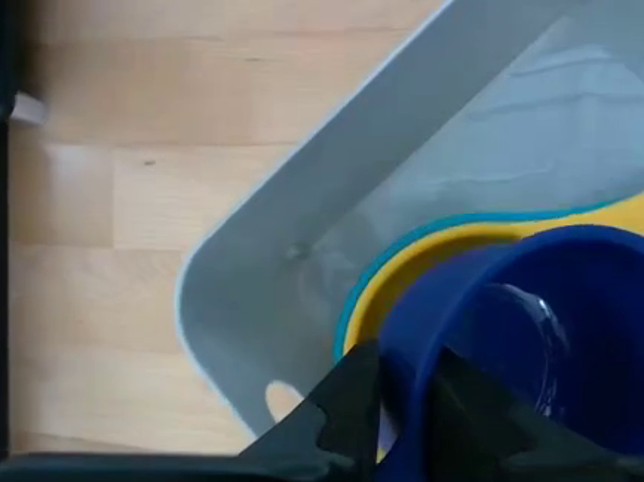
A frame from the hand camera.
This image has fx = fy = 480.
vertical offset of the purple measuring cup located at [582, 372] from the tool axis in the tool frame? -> 2.4 cm down
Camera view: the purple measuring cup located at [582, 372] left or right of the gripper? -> right
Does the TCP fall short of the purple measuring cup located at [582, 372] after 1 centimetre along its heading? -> yes
